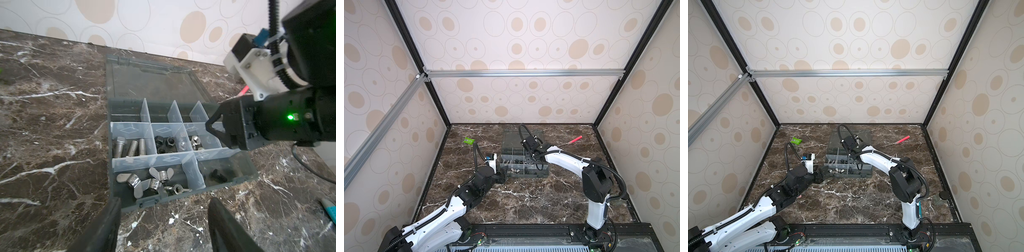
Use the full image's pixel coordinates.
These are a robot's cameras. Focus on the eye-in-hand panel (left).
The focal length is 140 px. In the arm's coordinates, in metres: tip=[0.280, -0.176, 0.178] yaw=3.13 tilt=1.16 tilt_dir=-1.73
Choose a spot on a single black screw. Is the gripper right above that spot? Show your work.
Single black screw: pixel (218, 175)
Spot straight below the gripper: (128, 230)
Offset right in the picture ≈ 0.175 m
Offset up in the picture ≈ 0.092 m
Picture right, in the arm's axes = (cos(yaw), sin(yaw)) = (cos(3.13), sin(3.13)) = (-1.000, 0.012)
Picture up, in the arm's axes = (-sin(yaw), cos(yaw)) = (-0.012, -1.000)
Move = offset right * picture right + offset up * picture up = 0.175 * (-1.000, 0.012) + 0.092 * (-0.012, -1.000) = (-0.176, -0.090) m
New position = tip + move = (0.280, -0.176) + (-0.176, -0.090) = (0.104, -0.266) m
Length of the move = sqrt((-0.176)^2 + (-0.090)^2) = 0.198 m
Lined up (within 0.02 m)? 0.198 >= 0.02, so no
